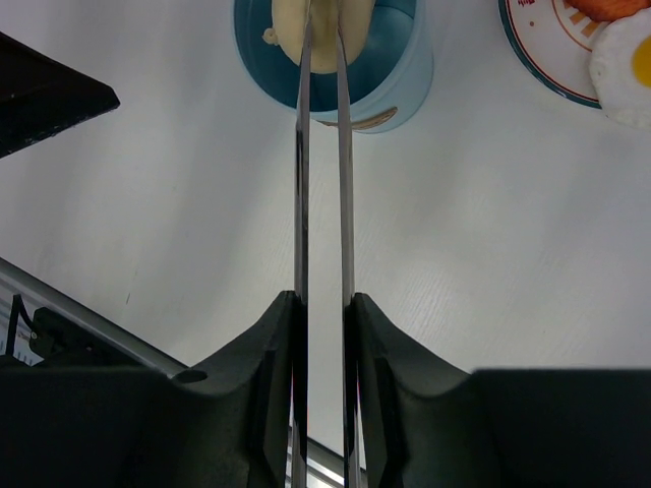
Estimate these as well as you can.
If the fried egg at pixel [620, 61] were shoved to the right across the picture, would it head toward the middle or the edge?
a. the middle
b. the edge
b
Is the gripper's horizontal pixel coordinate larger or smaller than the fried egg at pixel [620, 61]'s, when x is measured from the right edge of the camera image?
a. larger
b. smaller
a
